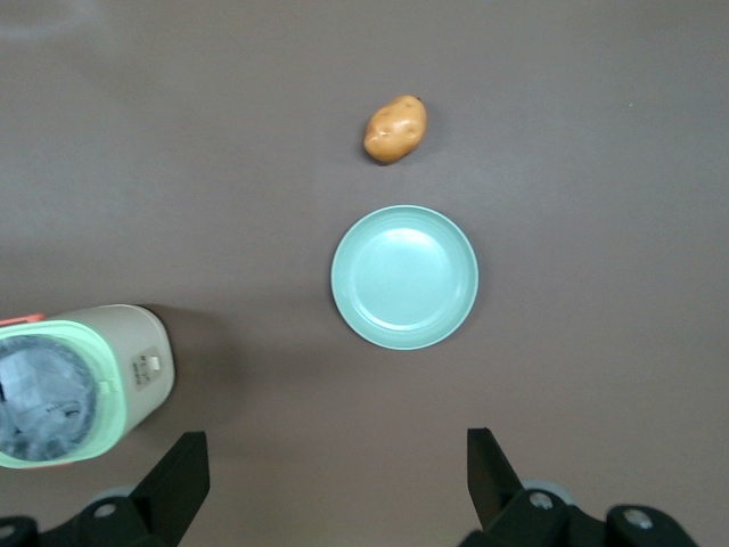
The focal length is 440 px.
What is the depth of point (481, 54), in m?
0.59
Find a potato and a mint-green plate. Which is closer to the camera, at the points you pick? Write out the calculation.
Potato: at (395, 128), depth ≈ 54.9 cm
Mint-green plate: at (404, 277), depth ≈ 61.1 cm
Compare the depths: 54.9 < 61.1
Closer: potato
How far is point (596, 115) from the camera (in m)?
0.59
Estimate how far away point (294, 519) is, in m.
0.65
